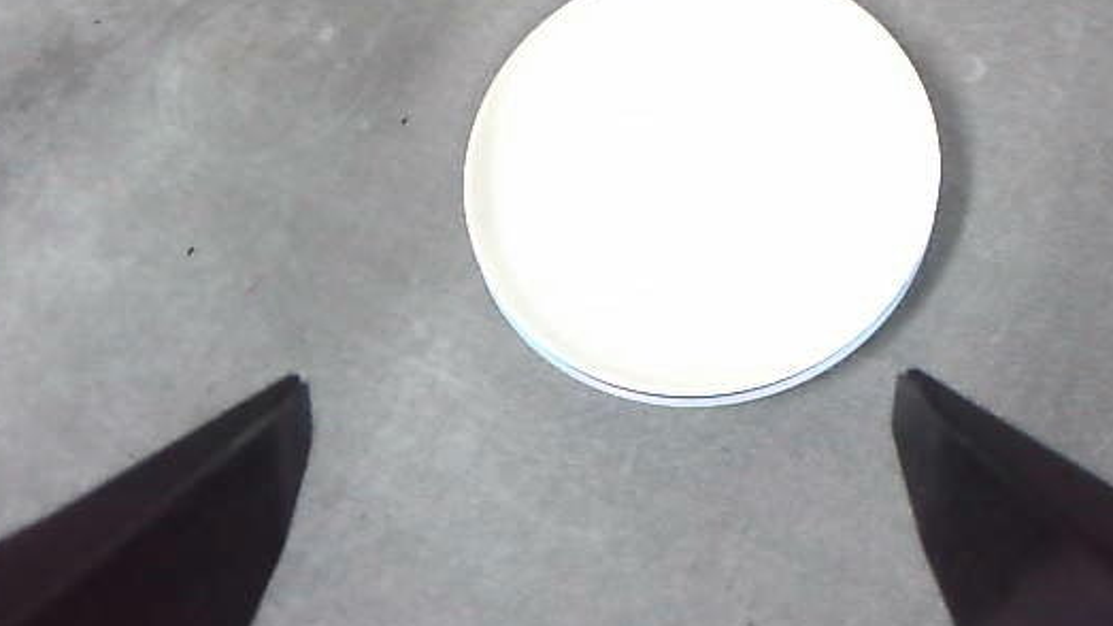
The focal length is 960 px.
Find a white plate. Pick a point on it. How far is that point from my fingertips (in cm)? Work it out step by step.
Where the fingertips would meet: pixel (609, 404), depth ≈ 12.3 cm
White plate: pixel (703, 179), depth ≈ 43.5 cm
Forward = object depth − fingertip depth = 43.5 − 12.3 = 31.2 cm
Right of the fingertips ≈ 4.5 cm
Down from the fingertips ≈ -2.7 cm
Distance = √(forward² + right² + down²) = √(31.2² + 4.5² + (-2.7)²) = 31.6 cm
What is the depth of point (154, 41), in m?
0.54
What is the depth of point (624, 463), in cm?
38.7
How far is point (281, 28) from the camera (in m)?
0.53
